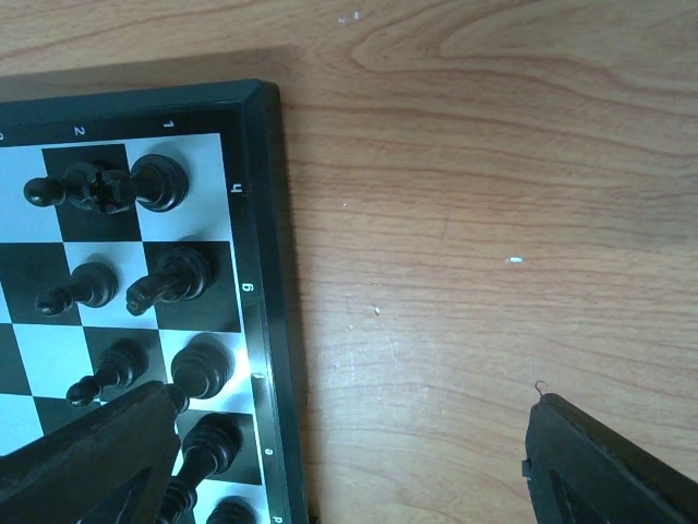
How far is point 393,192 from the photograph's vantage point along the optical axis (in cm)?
13.7

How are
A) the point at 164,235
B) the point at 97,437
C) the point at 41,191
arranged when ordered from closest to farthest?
the point at 97,437
the point at 41,191
the point at 164,235

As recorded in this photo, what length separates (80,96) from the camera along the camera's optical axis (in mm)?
133

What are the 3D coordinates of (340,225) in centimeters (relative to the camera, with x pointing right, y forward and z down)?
(-0.3, 14.3, -1.2)

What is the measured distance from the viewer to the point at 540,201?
0.424 ft

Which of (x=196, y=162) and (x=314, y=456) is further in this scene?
(x=314, y=456)

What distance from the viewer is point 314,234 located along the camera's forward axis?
14.6 cm

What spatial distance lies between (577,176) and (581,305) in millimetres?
41

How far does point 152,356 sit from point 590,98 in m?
0.163

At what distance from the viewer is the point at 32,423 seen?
0.173 metres

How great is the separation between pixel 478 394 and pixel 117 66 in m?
0.168

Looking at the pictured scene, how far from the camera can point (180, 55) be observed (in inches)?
5.42

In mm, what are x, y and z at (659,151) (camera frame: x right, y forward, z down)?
(88, 120, -31)

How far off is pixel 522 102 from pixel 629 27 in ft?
0.103

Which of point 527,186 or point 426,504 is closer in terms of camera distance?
point 527,186

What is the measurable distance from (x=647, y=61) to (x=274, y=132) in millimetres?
106

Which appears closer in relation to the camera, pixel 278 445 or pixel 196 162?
pixel 196 162

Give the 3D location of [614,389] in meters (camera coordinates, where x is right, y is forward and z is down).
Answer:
(0.088, 0.141, 0.043)

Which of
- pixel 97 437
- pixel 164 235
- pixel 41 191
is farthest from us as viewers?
pixel 164 235

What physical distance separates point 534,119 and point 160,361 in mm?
147

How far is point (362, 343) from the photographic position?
0.504 feet

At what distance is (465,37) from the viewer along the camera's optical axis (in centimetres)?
12.1

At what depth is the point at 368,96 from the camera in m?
0.130
